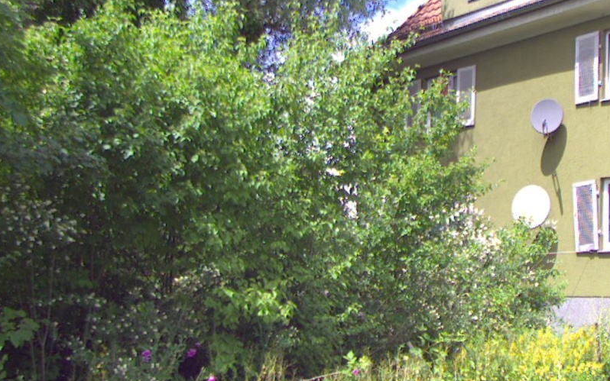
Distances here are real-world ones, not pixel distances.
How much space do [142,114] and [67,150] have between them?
0.66 m

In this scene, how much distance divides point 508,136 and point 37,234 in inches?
485

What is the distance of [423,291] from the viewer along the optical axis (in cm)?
811

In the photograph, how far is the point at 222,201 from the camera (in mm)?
6693

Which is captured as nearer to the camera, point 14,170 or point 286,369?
point 14,170

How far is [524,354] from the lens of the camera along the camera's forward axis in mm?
8231

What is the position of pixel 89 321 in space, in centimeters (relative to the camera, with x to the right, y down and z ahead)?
(-200, 116, 694)

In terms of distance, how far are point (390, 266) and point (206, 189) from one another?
320 cm

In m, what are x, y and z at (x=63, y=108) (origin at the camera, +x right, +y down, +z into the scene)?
(-2.05, -0.66, 6.57)

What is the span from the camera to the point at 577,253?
14.6 meters

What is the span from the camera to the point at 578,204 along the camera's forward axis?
14651 mm

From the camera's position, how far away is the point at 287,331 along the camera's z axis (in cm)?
670

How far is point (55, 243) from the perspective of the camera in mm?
5507

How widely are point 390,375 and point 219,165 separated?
2701 millimetres

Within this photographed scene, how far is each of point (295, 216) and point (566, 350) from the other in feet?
12.2

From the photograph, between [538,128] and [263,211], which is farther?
[538,128]

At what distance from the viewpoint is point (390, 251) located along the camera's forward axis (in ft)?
31.6

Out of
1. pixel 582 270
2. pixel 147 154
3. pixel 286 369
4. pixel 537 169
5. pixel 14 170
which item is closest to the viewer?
pixel 14 170

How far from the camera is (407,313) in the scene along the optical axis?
850 cm

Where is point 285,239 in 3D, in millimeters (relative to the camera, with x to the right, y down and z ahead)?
(-188, 441, 7015)

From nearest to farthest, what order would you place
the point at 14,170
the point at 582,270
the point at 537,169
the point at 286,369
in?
the point at 14,170
the point at 286,369
the point at 582,270
the point at 537,169

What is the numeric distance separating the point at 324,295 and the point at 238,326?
1.18 m

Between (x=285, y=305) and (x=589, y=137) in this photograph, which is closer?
(x=285, y=305)
